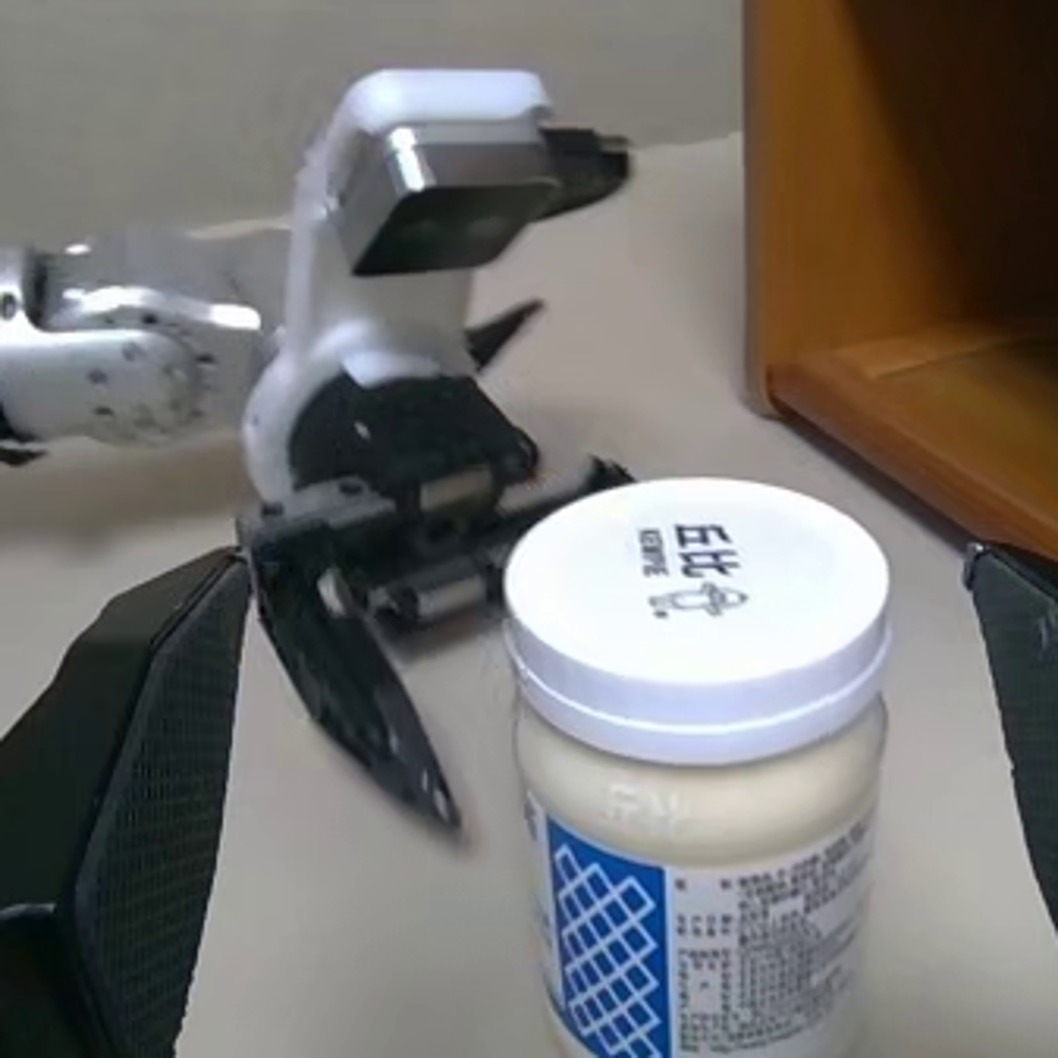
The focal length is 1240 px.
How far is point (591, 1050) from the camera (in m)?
0.20
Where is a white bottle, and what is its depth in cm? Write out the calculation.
Location: (698, 626)
Opposite edges: (525, 803), (874, 803)
Apparent span = 874 - 525 = 349 px
Real span ≈ 5.2 cm
Depth = focal length × real span / apparent span = 1240 × 5.2 / 349 = 18.5 cm
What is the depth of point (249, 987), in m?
0.24
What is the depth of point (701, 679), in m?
0.16
